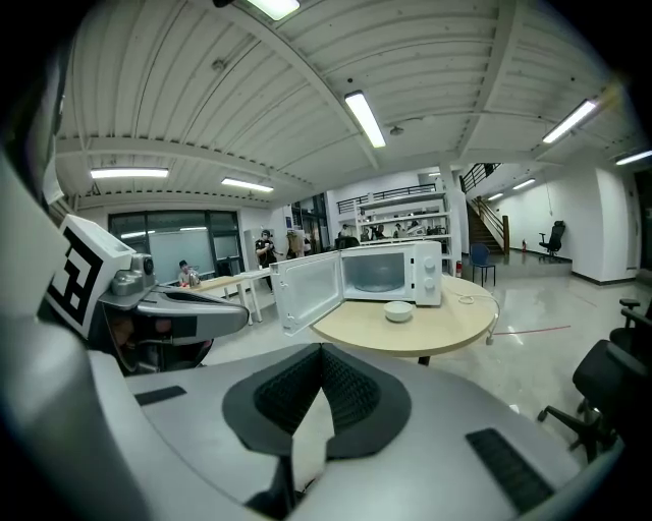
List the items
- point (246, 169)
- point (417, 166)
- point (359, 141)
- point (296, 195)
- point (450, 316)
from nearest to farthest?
point (450, 316) < point (359, 141) < point (246, 169) < point (417, 166) < point (296, 195)

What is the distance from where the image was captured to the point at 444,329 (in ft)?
1.28

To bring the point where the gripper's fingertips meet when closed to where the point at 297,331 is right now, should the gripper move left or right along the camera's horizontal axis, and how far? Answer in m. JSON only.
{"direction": "left", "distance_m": 0.077}

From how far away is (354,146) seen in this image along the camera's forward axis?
2.52m

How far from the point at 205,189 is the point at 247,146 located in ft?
6.66

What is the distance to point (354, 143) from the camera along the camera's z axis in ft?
8.06

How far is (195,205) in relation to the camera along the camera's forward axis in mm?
3262

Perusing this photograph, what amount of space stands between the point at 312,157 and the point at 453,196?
3.13 metres

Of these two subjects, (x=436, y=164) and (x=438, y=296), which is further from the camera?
(x=436, y=164)

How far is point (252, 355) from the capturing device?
1.54m

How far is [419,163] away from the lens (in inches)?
110.41

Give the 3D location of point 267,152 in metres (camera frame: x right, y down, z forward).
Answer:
(-1.011, -2.143, 2.368)

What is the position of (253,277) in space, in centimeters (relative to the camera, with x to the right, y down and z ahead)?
(-107.4, 14.6, 228.1)

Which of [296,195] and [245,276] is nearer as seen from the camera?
[245,276]

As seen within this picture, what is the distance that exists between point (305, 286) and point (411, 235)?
333.6cm

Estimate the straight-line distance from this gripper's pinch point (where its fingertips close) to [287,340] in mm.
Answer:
1937

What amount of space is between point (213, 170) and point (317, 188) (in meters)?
2.77

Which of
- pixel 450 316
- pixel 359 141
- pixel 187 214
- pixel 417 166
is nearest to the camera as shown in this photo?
pixel 450 316

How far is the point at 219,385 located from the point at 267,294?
411.0 cm

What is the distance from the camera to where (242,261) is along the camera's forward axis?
484.2 centimetres

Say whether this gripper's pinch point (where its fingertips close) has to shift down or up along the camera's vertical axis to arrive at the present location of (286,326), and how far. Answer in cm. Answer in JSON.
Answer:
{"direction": "down", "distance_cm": 13.8}

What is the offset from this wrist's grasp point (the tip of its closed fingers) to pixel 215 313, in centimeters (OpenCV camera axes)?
(-9.1, -1.1, 1.6)

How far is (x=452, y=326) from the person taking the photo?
0.39 metres

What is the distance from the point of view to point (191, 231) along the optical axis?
346.4 centimetres

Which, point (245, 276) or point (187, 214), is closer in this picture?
point (245, 276)

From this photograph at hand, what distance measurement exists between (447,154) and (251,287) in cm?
486.0

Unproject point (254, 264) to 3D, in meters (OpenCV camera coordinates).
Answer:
(-2.094, -0.118, 4.524)
